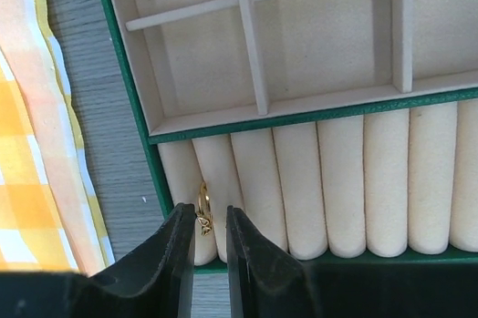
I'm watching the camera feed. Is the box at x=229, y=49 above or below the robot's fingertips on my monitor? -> above
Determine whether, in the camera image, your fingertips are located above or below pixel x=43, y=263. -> above
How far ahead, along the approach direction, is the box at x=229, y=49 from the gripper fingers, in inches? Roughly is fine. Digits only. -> 2
